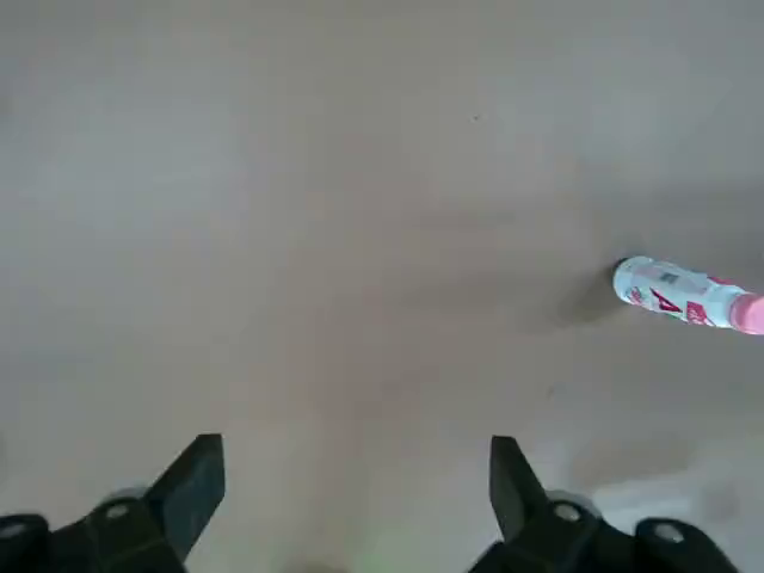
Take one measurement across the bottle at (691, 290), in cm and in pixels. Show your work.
True size: about 5.7 cm
Opposite edges: (683, 321), (697, 273)
Size in the image = sqrt((697 - 683)^2 + (321 - 273)^2) = 50 px
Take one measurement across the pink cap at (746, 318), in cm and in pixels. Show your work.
True size: about 3.9 cm
Opposite edges: (746, 294), (746, 332)
Size in the image = 332 - 294 = 38 px
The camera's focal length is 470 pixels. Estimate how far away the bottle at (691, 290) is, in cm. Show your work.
Distance = focal length * true size / size in the image = 470 * 5.7 / 50 = 53.6 cm
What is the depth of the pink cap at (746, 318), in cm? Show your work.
Distance = focal length * true size / size in the image = 470 * 3.9 / 38 = 48.2 cm
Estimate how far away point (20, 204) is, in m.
0.533
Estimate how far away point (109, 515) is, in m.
0.095
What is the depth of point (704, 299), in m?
0.499
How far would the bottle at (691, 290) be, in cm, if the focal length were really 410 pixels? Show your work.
Distance = focal length * true size / size in the image = 410 * 5.7 / 50 = 46.7 cm
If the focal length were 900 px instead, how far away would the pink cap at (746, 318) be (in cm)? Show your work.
Distance = focal length * true size / size in the image = 900 * 3.9 / 38 = 92.4 cm
